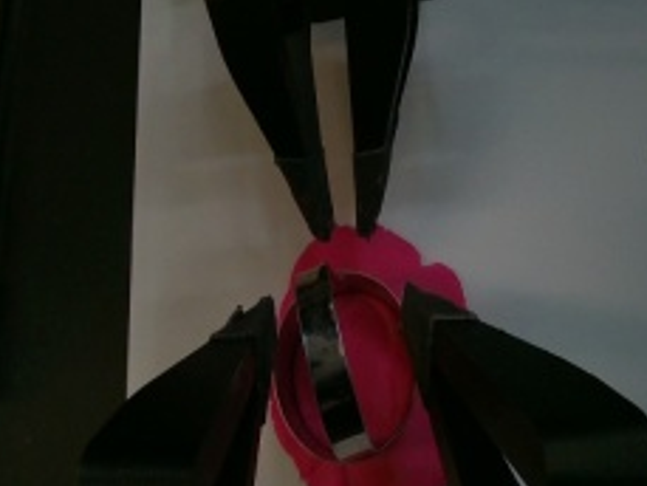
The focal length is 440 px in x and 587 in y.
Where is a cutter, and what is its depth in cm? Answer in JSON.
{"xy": [343, 380], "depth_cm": 13.7}
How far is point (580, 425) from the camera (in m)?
0.073
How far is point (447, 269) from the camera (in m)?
0.200
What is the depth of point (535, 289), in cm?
19.4
